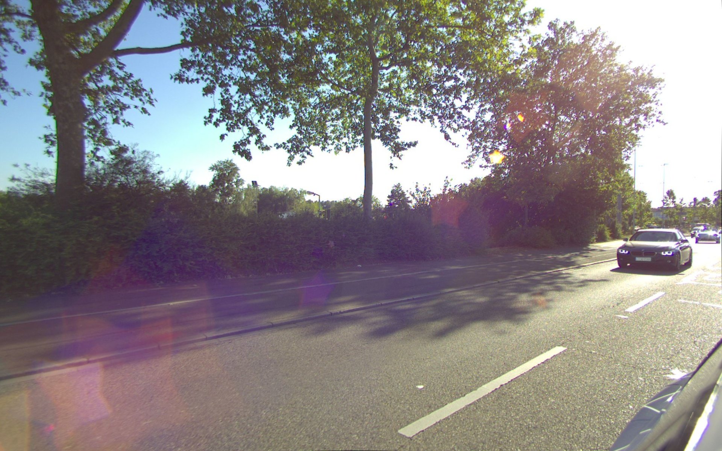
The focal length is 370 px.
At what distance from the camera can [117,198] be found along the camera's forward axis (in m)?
8.60

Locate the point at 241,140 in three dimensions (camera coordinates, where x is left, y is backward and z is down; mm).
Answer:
(3718, -12132, -2530)

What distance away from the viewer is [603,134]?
22147 mm

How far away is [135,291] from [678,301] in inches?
420

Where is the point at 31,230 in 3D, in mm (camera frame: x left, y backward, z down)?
(6035, -6938, 165)

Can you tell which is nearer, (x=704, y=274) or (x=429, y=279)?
(x=429, y=279)

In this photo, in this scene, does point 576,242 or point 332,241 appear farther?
point 576,242

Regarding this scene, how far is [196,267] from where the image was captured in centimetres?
877

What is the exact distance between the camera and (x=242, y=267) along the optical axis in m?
9.76

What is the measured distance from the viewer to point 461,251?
54.5 ft

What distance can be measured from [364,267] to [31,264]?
7.95 metres

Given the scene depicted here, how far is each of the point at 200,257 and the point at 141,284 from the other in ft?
4.42

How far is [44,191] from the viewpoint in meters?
8.53

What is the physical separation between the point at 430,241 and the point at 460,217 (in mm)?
3055

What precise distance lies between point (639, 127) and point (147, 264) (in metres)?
27.2

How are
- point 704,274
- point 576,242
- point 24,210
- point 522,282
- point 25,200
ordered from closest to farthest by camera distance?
1. point 24,210
2. point 25,200
3. point 522,282
4. point 704,274
5. point 576,242

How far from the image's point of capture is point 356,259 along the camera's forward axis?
40.8 ft

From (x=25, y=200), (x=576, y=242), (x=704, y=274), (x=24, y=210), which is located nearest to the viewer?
(x=24, y=210)

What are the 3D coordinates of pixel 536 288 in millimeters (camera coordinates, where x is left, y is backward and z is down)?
(-4258, -8840, 1537)

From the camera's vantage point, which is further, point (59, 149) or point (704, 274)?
point (704, 274)

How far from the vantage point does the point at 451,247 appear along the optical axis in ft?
51.1

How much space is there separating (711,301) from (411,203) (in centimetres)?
1162

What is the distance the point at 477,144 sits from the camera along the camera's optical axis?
2949cm
